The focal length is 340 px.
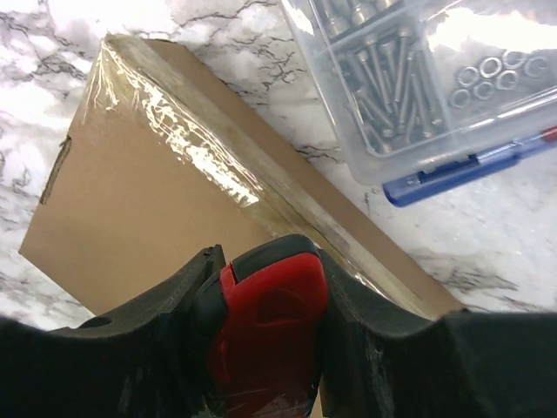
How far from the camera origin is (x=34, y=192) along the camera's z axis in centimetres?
30.6

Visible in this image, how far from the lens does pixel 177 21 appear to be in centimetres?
20.4

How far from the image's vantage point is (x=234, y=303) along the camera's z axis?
85 mm

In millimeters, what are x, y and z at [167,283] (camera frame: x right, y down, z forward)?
(-34, 22, 102)

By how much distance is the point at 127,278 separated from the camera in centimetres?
22.4

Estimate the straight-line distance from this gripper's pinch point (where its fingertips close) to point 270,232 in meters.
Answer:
0.029

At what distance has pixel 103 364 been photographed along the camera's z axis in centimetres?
5.2

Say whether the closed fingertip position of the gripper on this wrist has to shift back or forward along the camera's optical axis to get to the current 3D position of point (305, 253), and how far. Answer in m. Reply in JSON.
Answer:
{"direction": "back", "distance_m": 0.059}

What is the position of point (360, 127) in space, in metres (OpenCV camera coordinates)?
(0.038, -0.040, 0.162)

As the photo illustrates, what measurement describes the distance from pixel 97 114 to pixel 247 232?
98 millimetres

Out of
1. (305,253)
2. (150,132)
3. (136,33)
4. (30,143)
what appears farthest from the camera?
(30,143)

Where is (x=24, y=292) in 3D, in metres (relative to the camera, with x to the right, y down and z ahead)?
(-0.292, 0.092, 0.383)

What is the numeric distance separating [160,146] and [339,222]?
10.4 centimetres

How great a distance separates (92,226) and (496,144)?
0.224 meters

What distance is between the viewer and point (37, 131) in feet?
0.897

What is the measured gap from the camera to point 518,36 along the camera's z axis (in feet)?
0.509

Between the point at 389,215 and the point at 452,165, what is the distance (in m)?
0.066

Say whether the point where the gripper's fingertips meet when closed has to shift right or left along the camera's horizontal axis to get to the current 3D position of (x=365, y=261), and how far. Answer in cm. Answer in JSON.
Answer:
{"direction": "right", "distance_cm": 5.2}

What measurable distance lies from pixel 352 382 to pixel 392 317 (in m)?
0.016

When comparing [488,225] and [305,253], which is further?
[488,225]

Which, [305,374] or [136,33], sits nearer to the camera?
[305,374]

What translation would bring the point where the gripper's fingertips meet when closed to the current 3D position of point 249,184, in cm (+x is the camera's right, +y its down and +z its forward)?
(-1.0, -3.3, 1.9)

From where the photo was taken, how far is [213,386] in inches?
3.79

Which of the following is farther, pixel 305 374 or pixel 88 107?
pixel 88 107

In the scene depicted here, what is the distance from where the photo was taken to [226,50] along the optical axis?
20.3 cm

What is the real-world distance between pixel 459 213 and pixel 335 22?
0.131 m

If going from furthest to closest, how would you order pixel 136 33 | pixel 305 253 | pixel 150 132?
1. pixel 136 33
2. pixel 150 132
3. pixel 305 253
